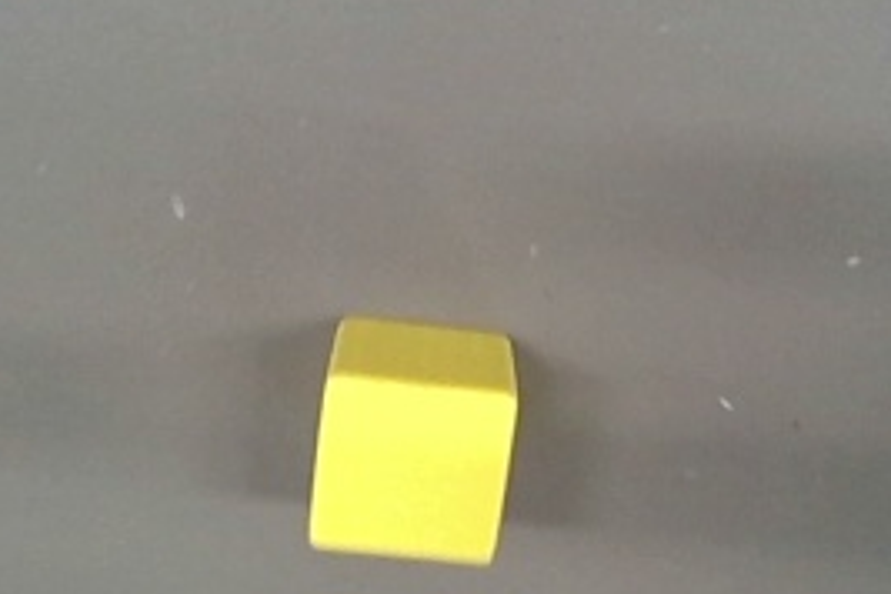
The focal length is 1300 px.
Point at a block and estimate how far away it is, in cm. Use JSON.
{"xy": [415, 442], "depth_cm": 33.5}
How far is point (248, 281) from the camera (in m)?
0.373
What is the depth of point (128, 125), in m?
0.359
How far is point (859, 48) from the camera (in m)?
0.352
